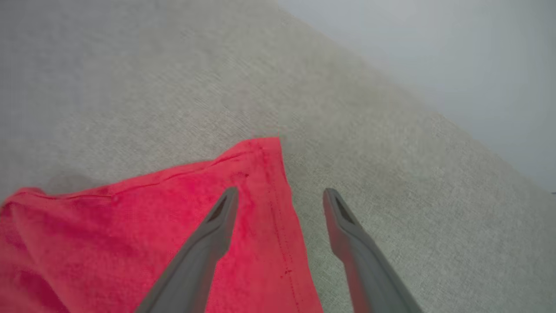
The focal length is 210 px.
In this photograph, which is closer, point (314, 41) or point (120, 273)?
point (120, 273)

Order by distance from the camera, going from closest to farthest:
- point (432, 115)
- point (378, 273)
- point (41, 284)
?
1. point (378, 273)
2. point (41, 284)
3. point (432, 115)

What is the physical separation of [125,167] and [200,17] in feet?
0.54

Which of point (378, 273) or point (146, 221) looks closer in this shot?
point (378, 273)

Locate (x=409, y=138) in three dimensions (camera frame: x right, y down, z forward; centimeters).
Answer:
(11.0, -2.9, 17.7)

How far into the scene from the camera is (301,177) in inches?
6.59

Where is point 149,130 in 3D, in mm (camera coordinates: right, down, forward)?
(-110, -36, 182)

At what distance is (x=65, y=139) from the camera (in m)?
0.18

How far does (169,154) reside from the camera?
0.18m

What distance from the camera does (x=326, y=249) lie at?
153mm

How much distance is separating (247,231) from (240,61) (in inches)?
6.00

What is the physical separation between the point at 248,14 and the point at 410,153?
20.5 centimetres

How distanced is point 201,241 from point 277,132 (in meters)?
0.12

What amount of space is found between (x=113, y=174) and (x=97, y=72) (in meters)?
0.11

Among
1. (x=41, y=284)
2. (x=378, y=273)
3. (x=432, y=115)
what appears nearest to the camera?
(x=378, y=273)

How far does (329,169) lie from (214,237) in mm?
116

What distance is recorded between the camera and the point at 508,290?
145 mm

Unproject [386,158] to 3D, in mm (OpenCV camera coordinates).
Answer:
(87, -12, 171)

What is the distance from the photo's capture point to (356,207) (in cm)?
16.1

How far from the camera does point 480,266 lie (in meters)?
0.15

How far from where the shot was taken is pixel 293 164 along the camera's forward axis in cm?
17.0

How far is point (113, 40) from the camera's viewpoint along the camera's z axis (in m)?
0.21

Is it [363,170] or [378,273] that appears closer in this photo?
[378,273]
